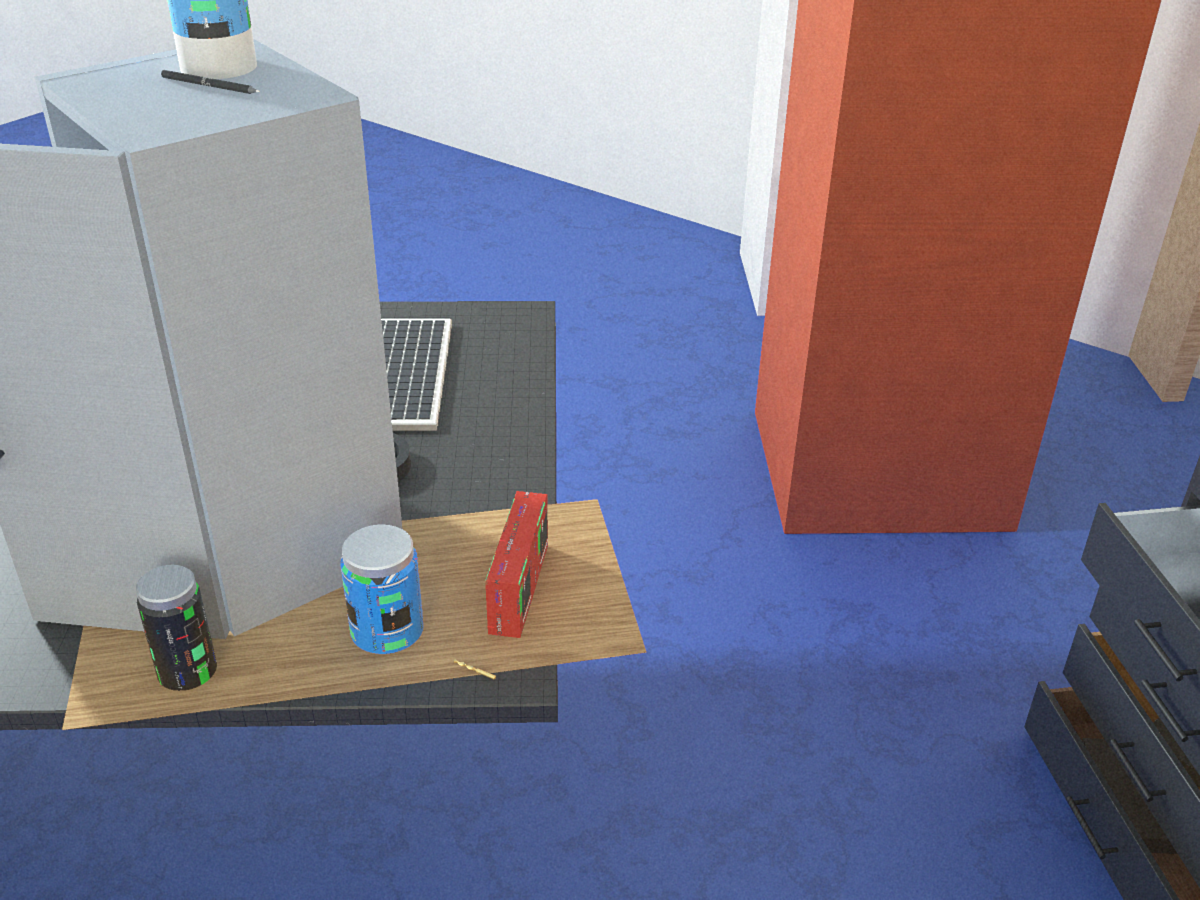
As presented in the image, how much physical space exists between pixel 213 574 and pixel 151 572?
0.074m

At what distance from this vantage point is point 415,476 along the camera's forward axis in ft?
5.437

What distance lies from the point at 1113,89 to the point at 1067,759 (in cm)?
116.4

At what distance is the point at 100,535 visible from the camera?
4.346 ft

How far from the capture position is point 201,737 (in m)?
2.215

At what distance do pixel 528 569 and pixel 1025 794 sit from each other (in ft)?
3.907

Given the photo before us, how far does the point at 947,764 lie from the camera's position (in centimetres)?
219.0

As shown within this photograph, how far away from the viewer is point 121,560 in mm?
1343

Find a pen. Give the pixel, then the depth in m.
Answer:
(208, 82), 1.204 m

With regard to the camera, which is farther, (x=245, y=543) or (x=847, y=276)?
(x=847, y=276)

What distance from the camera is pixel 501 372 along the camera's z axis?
73.87 inches

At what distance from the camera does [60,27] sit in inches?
184.34

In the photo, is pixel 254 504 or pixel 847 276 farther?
pixel 847 276

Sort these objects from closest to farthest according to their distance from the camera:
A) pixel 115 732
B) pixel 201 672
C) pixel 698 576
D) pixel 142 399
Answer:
pixel 142 399, pixel 201 672, pixel 115 732, pixel 698 576

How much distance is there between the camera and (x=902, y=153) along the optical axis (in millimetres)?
2202

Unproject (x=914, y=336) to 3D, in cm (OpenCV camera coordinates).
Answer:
(62.1, -22.4, 242.4)

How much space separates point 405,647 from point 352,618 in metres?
0.069

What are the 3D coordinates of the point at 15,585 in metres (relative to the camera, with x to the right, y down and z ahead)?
(-0.699, 0.162, 1.468)
